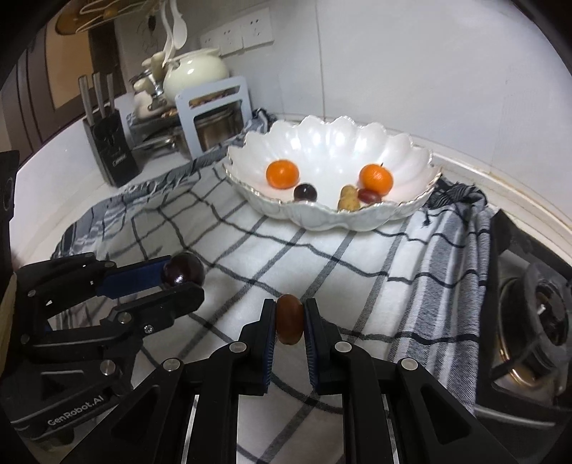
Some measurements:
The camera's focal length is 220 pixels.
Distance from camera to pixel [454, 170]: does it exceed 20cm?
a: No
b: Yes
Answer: b
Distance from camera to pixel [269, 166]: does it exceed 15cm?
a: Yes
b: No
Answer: a
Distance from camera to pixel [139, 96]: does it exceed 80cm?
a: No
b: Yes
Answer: a
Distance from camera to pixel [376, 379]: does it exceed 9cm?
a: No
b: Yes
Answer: a
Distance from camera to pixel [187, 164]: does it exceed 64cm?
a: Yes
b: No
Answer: b
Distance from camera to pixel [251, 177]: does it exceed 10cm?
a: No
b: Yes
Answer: b
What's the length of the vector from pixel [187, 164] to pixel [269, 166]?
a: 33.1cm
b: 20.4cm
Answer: b
